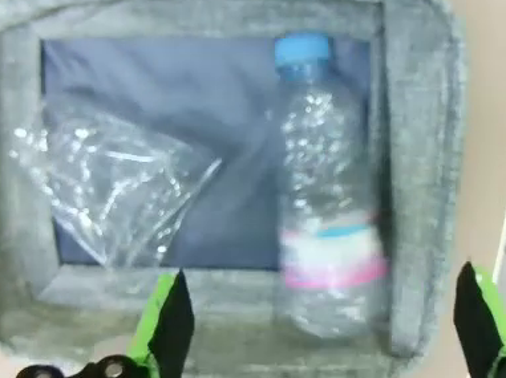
What's the bottle located at column 331, row 251's width (mm)? Roughly is fine. 60
distance from the bottle located at column 331, row 251 to the blue cap located at column 295, row 48 (mm)? Roughly is fine. 126
Estimate how far from the lens the blue cap located at column 295, row 48 is. Answer in mm. Roughly is fine. 283
how long is the thing, the bottle located at column 331, row 251
Answer in mm. Roughly is fine. 191
